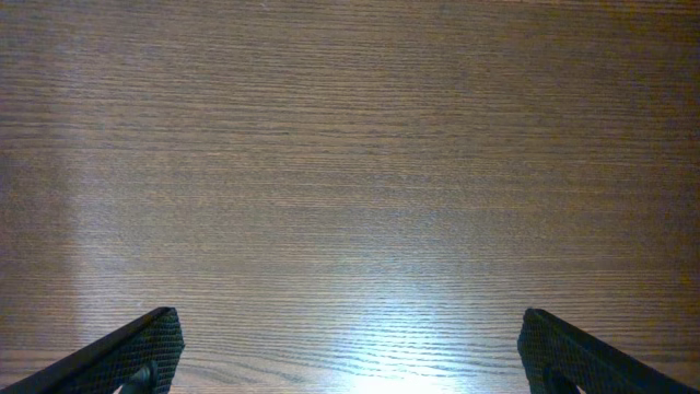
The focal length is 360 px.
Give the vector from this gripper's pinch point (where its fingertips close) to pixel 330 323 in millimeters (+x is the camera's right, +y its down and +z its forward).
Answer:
(-12, 59, 166)

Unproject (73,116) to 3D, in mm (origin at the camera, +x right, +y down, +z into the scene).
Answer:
(-177, -51, 228)

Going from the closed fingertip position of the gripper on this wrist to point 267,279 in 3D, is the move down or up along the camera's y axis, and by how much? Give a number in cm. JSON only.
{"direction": "down", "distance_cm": 2.5}

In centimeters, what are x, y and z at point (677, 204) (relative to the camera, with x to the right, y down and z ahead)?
(25.4, 0.6, 27.0)

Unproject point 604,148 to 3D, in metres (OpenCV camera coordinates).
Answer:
(0.190, -0.035, 0.259)

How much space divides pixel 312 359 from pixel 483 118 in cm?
21.5

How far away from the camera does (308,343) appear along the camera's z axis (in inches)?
10.30

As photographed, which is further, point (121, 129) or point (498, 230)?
point (498, 230)

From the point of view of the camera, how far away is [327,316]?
0.853 ft

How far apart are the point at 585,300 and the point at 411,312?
5.46 inches

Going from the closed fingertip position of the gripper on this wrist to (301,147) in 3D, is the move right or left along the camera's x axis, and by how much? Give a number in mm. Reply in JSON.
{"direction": "left", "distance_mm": 31}

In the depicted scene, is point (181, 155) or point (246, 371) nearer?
point (181, 155)

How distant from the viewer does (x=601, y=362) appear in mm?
65

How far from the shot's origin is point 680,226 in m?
0.273

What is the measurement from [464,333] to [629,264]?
0.460 ft

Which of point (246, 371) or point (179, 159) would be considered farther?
point (246, 371)

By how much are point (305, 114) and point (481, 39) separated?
0.428 ft

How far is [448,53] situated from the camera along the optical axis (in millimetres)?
241

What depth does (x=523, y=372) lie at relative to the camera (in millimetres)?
279

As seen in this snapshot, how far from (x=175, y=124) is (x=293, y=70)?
0.282 feet

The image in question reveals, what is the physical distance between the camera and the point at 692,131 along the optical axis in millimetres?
263

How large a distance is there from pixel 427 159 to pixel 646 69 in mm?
173

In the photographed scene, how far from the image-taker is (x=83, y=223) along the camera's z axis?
0.238m

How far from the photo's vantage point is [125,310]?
0.814 ft

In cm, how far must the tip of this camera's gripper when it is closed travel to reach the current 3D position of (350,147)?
16.4
